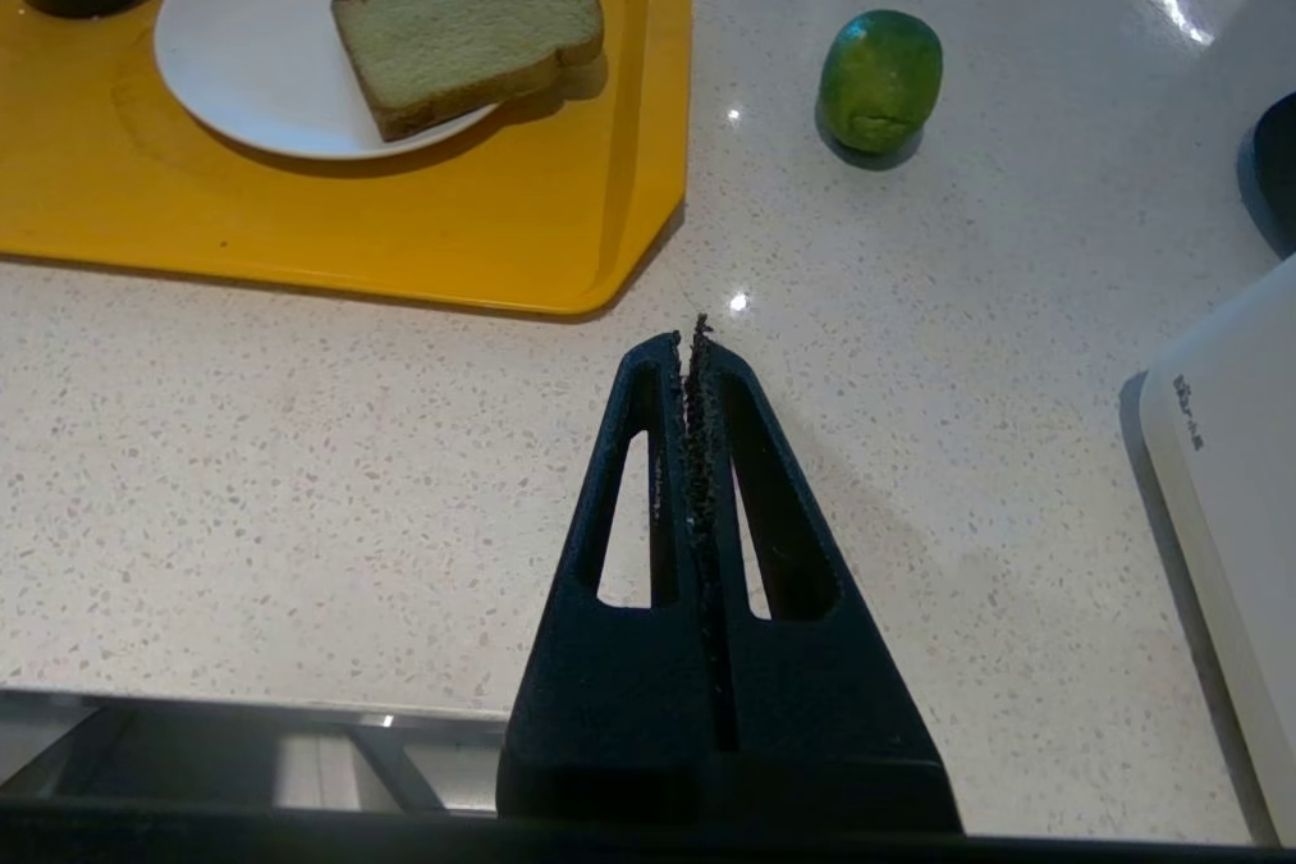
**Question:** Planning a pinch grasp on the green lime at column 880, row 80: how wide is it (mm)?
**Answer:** 60 mm

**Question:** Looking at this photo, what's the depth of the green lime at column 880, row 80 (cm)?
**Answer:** 41.8 cm

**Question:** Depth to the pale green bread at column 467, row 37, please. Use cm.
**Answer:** 42.4 cm

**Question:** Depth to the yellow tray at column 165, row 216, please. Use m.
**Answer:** 0.394 m

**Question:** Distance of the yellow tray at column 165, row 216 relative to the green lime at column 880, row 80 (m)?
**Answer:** 0.360 m

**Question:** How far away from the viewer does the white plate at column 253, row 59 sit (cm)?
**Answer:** 43.8 cm

